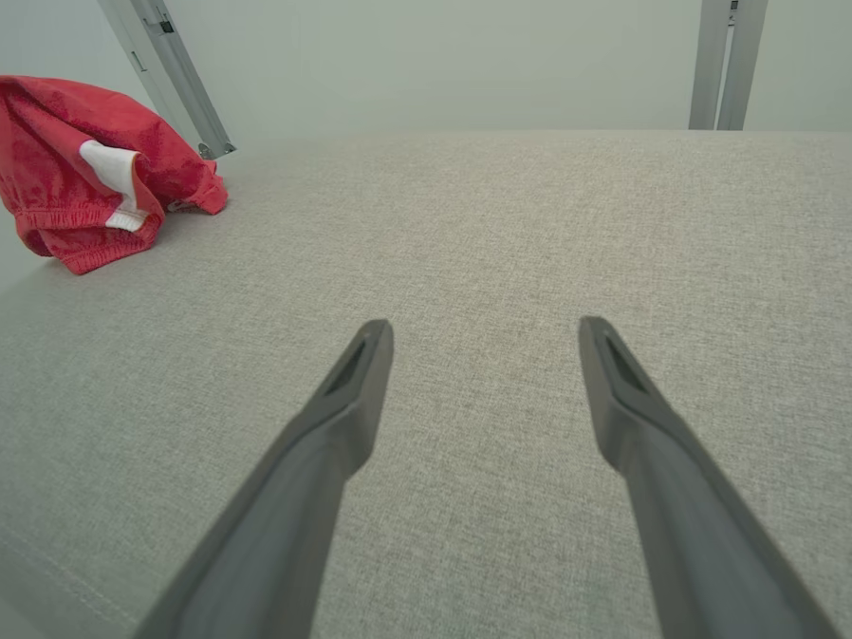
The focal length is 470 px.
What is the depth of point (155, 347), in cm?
29.8
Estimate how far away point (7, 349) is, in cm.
33.9
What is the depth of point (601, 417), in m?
0.087
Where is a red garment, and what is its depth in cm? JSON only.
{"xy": [96, 165], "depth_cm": 34.6}
